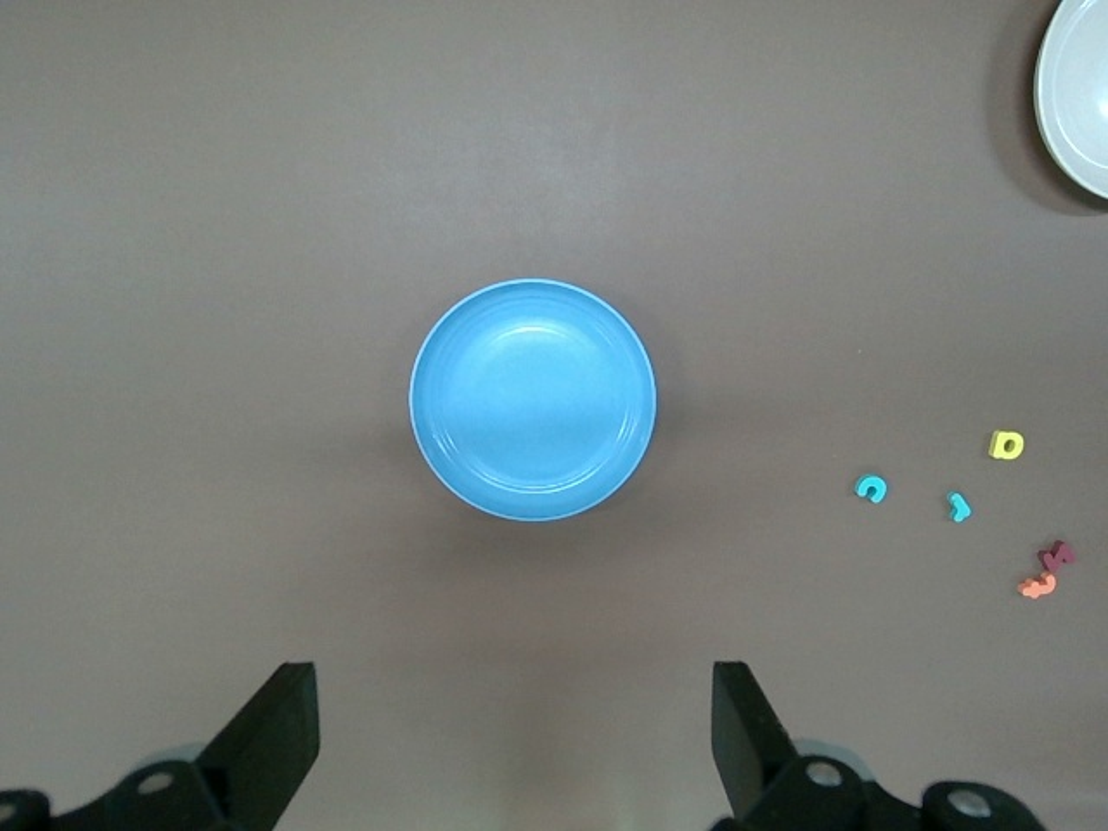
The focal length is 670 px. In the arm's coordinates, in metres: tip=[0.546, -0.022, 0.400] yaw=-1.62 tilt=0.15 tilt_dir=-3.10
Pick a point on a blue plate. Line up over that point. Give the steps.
Blue plate: at (532, 402)
Where the gripper would land: (539, 385)
Offset right in the image ≈ -0.006 m
Offset up in the image ≈ -0.014 m
Image right, in the arm's axes = (cos(yaw), sin(yaw)) = (cos(-1.62), sin(-1.62)) = (-0.049, -0.999)
Image up, in the arm's axes = (-sin(yaw), cos(yaw)) = (0.999, -0.049)
Move = offset right * image right + offset up * image up = -0.006 * (-0.049, -0.999) + (-0.014) * (0.999, -0.049) = (-0.014, 0.007) m
Goal = tip + move = (0.546, -0.022) + (-0.014, 0.007) = (0.532, -0.015) m
Distance to move = sqrt((-0.014)^2 + 0.007^2) = 0.016 m
Lined up before the move (within 0.02 m)? 0.016 < 0.02, so yes
